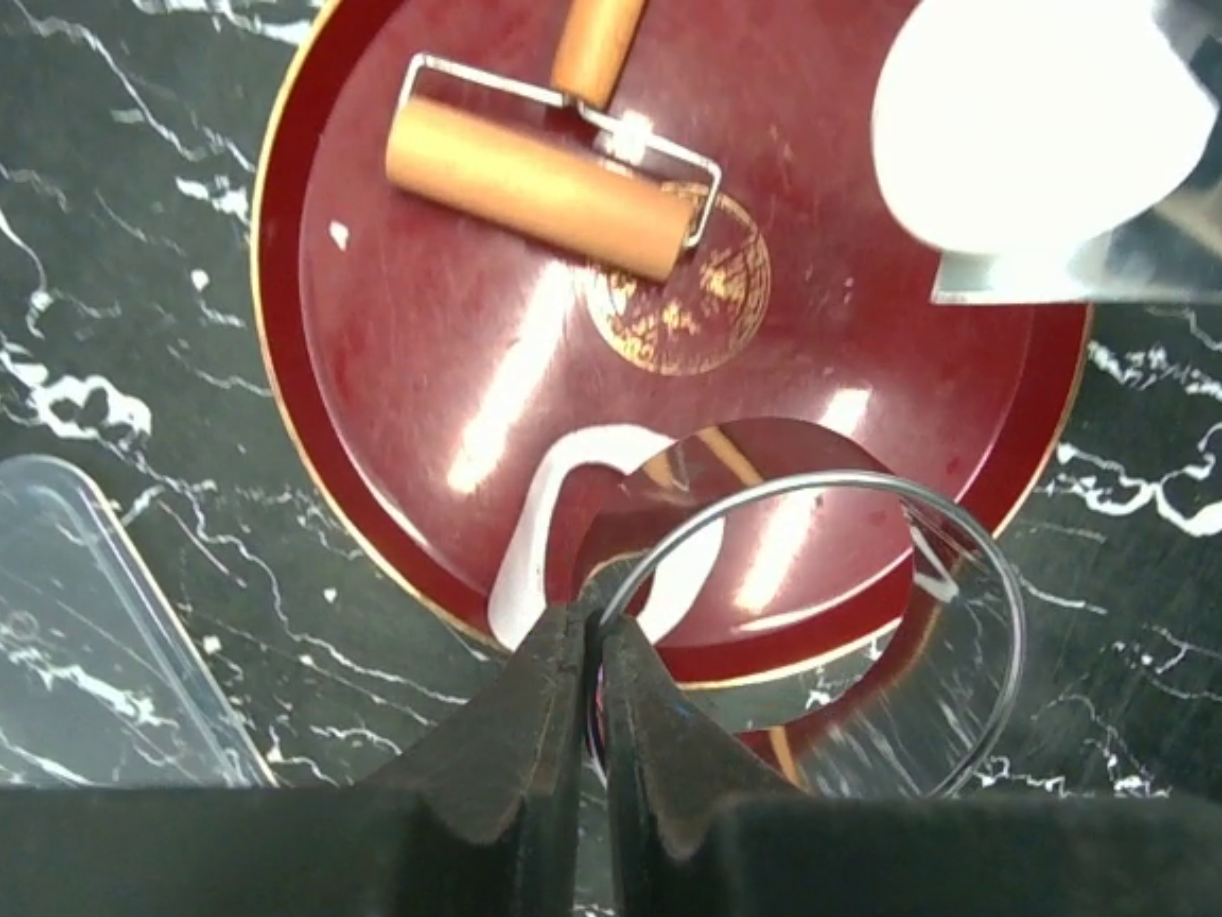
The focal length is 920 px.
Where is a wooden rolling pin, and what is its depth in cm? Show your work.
Position in the image: (467, 164)
Opposite edges: (391, 134), (683, 244)
Size in pixels = √((683 − 391)² + (244 − 134)²) = 312 px
Real size ≈ 10.4 cm
Distance from the camera = focal length × real size / size in pixels = 920 × 10.4 / 312 = 30.7 cm
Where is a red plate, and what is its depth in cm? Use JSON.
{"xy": [461, 349], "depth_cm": 34.2}
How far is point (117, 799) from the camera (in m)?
0.034
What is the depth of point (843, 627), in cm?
34.7
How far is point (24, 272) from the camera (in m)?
0.331
